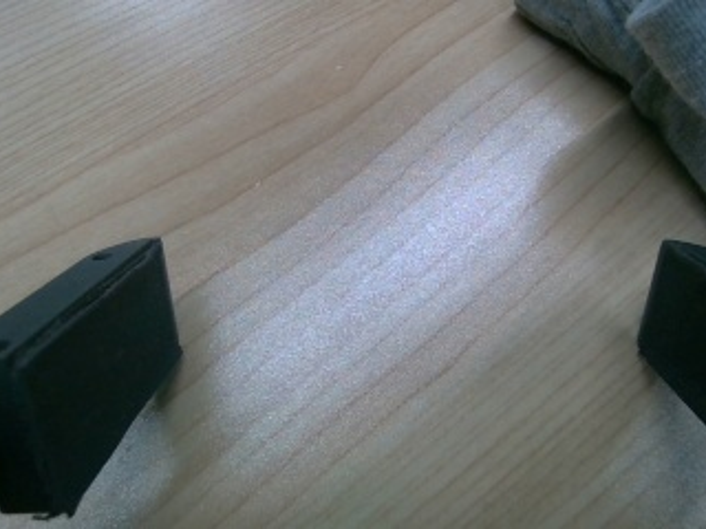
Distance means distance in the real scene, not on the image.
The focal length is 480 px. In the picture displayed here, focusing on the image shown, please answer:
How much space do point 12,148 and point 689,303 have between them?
14.7 centimetres

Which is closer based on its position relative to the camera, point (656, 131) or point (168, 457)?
point (168, 457)

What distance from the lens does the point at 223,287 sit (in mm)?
104

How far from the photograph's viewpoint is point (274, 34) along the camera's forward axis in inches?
5.18

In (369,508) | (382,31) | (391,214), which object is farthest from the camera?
(382,31)

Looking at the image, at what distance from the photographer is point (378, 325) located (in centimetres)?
10.0

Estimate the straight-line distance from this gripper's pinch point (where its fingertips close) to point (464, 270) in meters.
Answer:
0.011

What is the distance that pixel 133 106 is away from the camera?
123mm

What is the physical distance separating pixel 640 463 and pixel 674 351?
0.085 feet

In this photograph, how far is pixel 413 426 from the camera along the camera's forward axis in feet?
0.302

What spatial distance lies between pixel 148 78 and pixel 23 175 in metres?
0.038

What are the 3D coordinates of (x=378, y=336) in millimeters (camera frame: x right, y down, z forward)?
(5, 15, 99)

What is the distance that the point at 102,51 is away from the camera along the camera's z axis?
0.430 feet

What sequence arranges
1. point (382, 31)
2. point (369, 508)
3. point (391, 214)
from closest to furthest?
1. point (369, 508)
2. point (391, 214)
3. point (382, 31)

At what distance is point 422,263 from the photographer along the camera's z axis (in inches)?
4.11

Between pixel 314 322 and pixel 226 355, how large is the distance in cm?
1.9

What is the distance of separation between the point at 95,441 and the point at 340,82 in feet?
0.318

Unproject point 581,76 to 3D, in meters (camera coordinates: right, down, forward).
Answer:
(0.060, -0.050, 0.123)

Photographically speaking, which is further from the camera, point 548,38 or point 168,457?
point 548,38

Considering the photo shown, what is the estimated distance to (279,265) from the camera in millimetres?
106

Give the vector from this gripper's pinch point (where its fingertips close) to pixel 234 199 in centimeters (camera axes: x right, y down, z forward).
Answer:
(-4.3, -1.7, 0.1)

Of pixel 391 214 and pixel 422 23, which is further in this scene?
pixel 422 23

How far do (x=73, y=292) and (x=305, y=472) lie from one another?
5.1 centimetres

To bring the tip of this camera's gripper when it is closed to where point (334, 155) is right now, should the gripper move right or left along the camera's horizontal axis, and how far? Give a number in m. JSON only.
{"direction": "left", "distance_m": 0.020}

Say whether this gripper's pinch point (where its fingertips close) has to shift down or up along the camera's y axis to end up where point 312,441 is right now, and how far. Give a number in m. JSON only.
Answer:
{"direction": "down", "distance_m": 0.032}

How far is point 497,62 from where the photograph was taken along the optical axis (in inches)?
4.94

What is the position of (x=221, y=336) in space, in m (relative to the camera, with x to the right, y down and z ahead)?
(-0.027, 0.015, 0.100)
